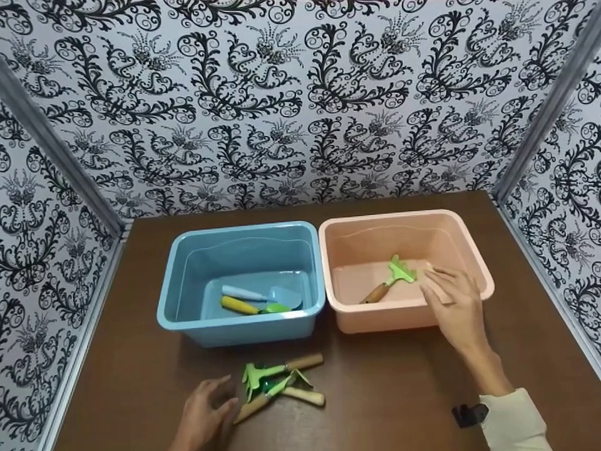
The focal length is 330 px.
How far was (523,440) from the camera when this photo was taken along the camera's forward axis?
40.8 cm

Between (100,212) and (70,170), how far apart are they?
155 mm

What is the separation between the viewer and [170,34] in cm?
60.3

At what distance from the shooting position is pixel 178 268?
0.718m

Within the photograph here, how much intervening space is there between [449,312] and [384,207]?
53.9cm

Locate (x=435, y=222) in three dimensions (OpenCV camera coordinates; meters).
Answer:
(0.320, -0.006, 0.766)

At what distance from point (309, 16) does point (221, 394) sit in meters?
0.741

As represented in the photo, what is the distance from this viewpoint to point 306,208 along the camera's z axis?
1.010 meters

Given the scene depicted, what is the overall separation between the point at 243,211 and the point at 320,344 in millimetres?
468

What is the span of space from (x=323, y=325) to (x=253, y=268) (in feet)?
0.737

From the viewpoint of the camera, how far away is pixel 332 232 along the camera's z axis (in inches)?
30.71

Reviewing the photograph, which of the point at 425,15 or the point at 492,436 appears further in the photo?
the point at 425,15

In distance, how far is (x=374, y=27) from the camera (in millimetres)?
605

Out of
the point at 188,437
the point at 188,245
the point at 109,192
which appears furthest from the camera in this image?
the point at 109,192

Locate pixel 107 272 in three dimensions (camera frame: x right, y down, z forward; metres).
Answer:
(-0.556, 0.137, 0.957)

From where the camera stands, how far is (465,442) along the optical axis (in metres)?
0.589

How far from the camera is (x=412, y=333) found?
2.400 feet

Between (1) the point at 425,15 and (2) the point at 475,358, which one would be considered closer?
(2) the point at 475,358

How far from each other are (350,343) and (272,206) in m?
0.471

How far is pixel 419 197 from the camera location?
1018 mm

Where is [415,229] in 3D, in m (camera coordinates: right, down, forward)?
(0.278, 0.011, 0.787)

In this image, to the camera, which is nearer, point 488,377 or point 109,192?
point 488,377

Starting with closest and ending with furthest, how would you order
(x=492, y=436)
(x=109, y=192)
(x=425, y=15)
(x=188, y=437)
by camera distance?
(x=492, y=436) → (x=188, y=437) → (x=425, y=15) → (x=109, y=192)
